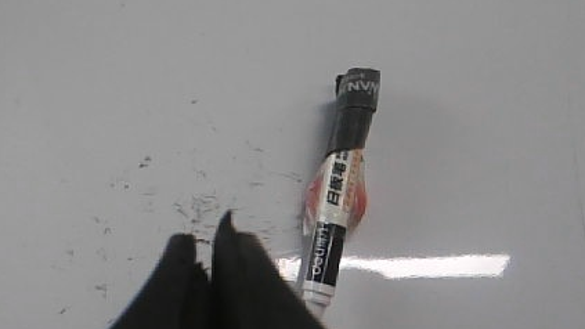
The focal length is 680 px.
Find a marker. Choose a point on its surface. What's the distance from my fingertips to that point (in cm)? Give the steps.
Where the fingertips would meet: at (214, 324), depth: about 11.6 cm
Marker: at (340, 195), depth: about 31.8 cm
Ahead = object depth - fingertip depth = 31.8 - 11.6 = 20.2 cm
Right of the fingertips: about 5.8 cm
Down from the fingertips: about -0.3 cm
Distance = sqrt(ahead^2 + right^2 + down^2) = sqrt(20.2^2 + 5.8^2 + (-0.3)^2) = 21.0 cm
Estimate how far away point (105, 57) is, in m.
0.37
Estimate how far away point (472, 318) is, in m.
0.33
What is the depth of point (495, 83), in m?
0.36
